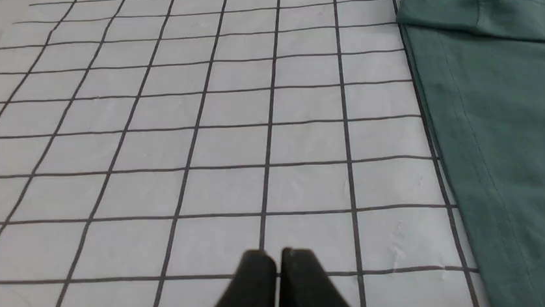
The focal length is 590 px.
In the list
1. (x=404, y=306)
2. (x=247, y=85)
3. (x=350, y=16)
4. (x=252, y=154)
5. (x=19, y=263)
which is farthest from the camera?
(x=350, y=16)

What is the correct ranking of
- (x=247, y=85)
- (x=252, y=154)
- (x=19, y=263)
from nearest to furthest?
1. (x=19, y=263)
2. (x=252, y=154)
3. (x=247, y=85)

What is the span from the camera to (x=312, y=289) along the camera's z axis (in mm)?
97

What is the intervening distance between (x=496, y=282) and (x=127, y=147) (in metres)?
0.223

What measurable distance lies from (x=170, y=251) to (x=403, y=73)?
0.203 metres

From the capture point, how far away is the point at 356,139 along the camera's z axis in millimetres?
351

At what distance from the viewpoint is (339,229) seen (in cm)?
29.7

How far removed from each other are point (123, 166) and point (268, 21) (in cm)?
19.0

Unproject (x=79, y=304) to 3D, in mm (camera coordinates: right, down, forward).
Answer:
(-90, 71, 276)

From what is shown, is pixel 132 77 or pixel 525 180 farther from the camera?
pixel 132 77

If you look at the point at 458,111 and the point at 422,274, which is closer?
the point at 422,274

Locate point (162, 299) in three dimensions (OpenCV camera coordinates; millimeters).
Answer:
(-51, 68, 275)

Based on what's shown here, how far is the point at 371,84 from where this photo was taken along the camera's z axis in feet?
1.292

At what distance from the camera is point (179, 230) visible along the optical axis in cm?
30.7

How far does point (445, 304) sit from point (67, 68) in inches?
12.81

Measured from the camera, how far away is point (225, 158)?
348 mm

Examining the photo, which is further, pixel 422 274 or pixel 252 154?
pixel 252 154

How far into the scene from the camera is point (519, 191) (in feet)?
1.003

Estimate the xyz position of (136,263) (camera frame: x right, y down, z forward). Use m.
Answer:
(-0.068, 0.055, 0.293)

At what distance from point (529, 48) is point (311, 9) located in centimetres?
17.1

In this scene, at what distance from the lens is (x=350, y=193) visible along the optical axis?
1.036 ft

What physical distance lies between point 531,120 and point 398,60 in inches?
4.00

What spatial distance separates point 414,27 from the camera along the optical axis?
1.453 ft
